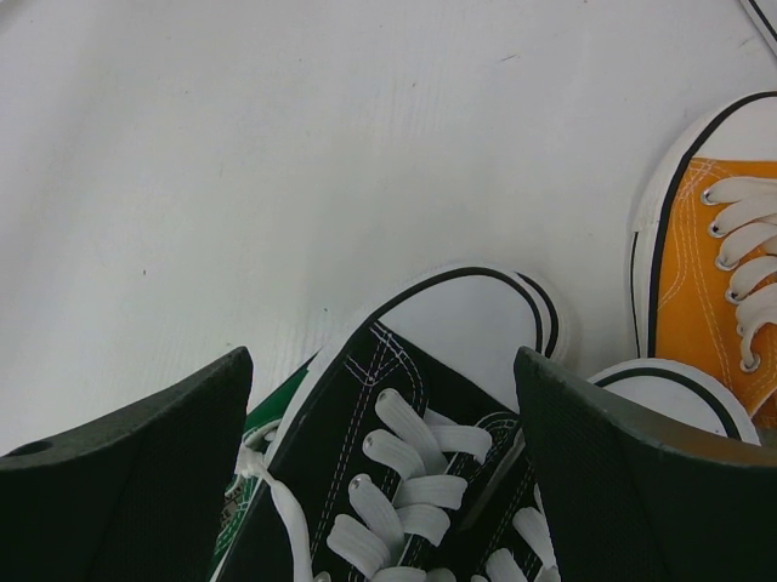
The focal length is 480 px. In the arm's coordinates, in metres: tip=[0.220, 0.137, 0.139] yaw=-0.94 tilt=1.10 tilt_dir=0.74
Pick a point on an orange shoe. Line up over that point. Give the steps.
Orange shoe: at (705, 227)
Where the gripper would land: (400, 366)
Gap right in the picture ≈ 0.139 m
Gap up in the picture ≈ 0.067 m
Picture right, in the arm's axes = (cos(yaw), sin(yaw)) = (cos(-0.94), sin(-0.94)) = (0.590, -0.808)
Picture up, in the arm's axes = (-sin(yaw), cos(yaw)) = (0.808, 0.590)
Move = gap right × picture right + gap up × picture up = 0.139 × (0.590, -0.808) + 0.067 × (0.808, 0.590) = (0.136, -0.073) m
Target = tip + move = (0.220, 0.137) + (0.136, -0.073) = (0.356, 0.064) m
Length of the move = √(0.136² + (-0.073)²) = 0.154 m
Already lined up (within 0.02 m)? 0.154 ≥ 0.02, so no
